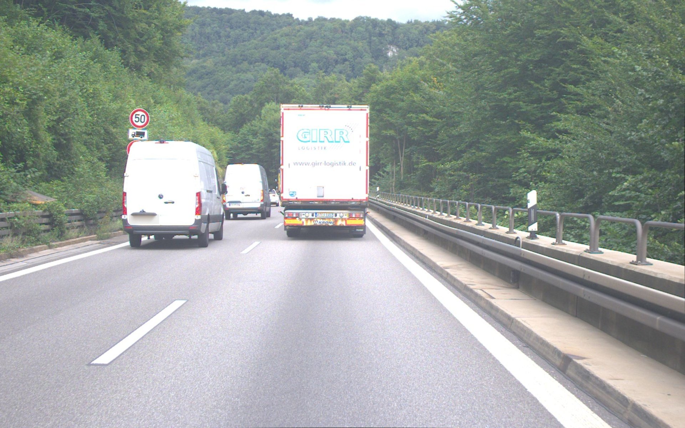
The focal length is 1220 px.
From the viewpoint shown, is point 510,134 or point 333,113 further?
point 510,134

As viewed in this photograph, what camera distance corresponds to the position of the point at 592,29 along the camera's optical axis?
51.6m

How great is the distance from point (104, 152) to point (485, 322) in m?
31.9

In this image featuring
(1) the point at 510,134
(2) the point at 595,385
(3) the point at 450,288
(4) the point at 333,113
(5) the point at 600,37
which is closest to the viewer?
(2) the point at 595,385

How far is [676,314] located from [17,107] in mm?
22941

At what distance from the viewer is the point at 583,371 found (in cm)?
985

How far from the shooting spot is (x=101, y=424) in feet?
26.7

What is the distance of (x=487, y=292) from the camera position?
16.5 metres

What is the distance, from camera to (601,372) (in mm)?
9496

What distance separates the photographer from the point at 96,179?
37032 mm

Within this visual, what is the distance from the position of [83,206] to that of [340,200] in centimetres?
709

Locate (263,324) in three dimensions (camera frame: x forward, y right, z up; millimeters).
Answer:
(13935, -873, -1298)

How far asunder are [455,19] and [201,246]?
5317 centimetres

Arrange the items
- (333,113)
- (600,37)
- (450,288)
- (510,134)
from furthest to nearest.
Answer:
(510,134), (600,37), (333,113), (450,288)

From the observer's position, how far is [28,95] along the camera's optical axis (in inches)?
1166

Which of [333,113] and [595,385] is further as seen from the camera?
[333,113]

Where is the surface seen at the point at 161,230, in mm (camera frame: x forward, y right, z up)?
(28556, -4188, -489)

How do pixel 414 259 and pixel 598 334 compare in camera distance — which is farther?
pixel 414 259

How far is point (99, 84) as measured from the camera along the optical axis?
44.4 meters

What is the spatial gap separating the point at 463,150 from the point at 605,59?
29.2m

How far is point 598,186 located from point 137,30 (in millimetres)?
46016

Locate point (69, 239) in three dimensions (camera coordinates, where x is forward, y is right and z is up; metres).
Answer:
(30.08, -6.65, -0.73)

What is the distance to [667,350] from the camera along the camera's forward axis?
9882 millimetres
